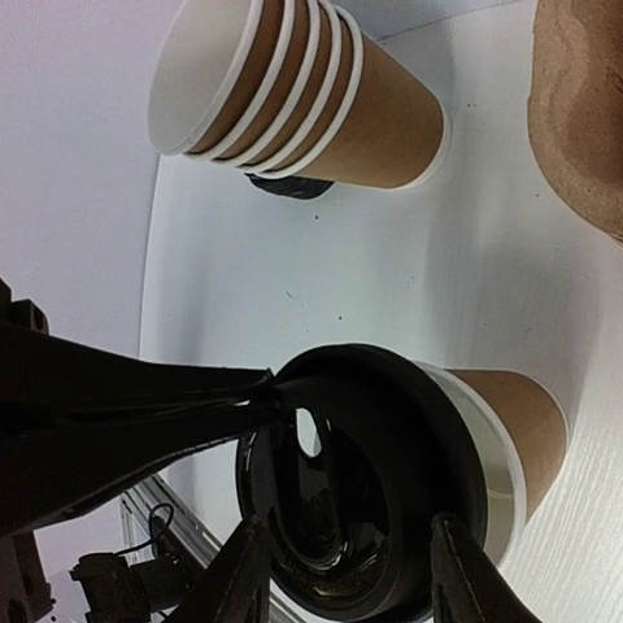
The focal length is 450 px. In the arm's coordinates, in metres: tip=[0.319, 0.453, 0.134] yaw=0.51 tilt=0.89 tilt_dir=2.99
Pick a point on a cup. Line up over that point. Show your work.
Cup: pixel (219, 48)
Spot straight below the gripper: (381, 525)
Offset right in the image ~ -0.061 m
Offset up in the image ~ 0.151 m
Image right, in the arm's axes = (cos(yaw), sin(yaw)) = (cos(0.51), sin(0.51)) = (0.873, 0.488)
Image up, in the arm's axes = (-sin(yaw), cos(yaw)) = (-0.488, 0.873)
Move = offset right * image right + offset up * image up = -0.061 * (0.873, 0.488) + 0.151 * (-0.488, 0.873) = (-0.127, 0.102) m
New position = tip + move = (0.319, 0.453) + (-0.127, 0.102) = (0.192, 0.555) m
Length of the move = sqrt((-0.127)**2 + 0.102**2) = 0.163 m
Lined up before moving (within 0.02 m)? 0.163 >= 0.02, so no
